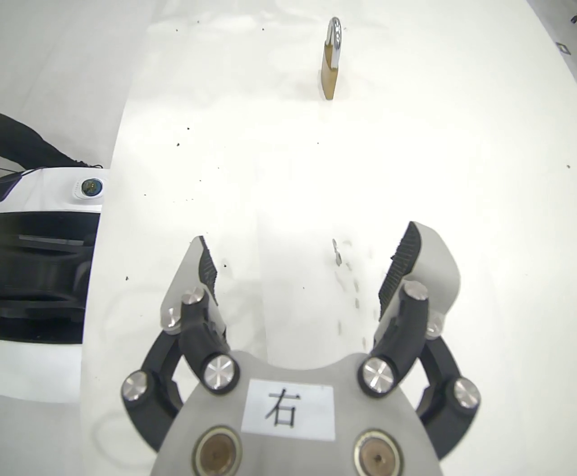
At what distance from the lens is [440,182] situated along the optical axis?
0.203 metres

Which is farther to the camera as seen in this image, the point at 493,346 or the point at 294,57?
the point at 294,57

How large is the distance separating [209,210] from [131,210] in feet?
0.270

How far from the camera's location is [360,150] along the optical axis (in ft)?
0.700

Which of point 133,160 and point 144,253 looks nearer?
point 144,253

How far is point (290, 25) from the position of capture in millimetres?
266

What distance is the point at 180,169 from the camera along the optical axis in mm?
214

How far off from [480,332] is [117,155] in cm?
38.9

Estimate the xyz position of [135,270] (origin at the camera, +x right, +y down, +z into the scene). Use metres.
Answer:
(-0.147, 0.040, 0.189)

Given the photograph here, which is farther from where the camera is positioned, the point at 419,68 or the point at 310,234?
the point at 419,68

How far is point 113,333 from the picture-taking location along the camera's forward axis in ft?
0.577

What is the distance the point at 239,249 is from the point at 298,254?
0.173ft

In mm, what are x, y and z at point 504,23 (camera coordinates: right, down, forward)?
(308, -300, 269)

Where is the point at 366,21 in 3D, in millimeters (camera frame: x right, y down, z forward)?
(95, -271, 265)

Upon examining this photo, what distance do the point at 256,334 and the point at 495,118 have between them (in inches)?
13.11

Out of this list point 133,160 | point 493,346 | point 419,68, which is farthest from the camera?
point 419,68

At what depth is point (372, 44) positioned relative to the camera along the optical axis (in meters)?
0.253

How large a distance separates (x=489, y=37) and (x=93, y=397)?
60.8cm

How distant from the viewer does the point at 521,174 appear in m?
0.206

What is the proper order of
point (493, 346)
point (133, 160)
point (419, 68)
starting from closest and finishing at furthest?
point (493, 346), point (133, 160), point (419, 68)

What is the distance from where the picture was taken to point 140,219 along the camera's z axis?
202mm

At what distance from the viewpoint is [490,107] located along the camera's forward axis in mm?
228

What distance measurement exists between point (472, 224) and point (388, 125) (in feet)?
0.413
